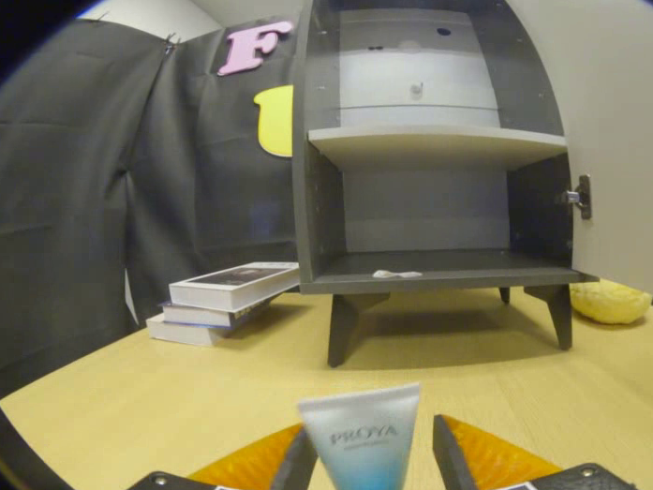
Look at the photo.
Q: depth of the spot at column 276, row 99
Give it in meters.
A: The camera is separated from the spot at column 276, row 99 by 0.899 m.
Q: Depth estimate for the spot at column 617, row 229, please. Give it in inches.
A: The distance between the lens and the spot at column 617, row 229 is 7.9 in.
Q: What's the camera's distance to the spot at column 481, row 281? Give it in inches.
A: The spot at column 481, row 281 sits 12.6 in from the camera.
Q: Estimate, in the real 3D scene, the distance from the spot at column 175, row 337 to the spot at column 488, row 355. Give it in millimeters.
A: The segment joining the spot at column 175, row 337 and the spot at column 488, row 355 has a length of 567 mm.
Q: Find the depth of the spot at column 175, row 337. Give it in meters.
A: The spot at column 175, row 337 appears at a camera distance of 0.523 m.
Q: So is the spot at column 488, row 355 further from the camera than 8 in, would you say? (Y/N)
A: Y
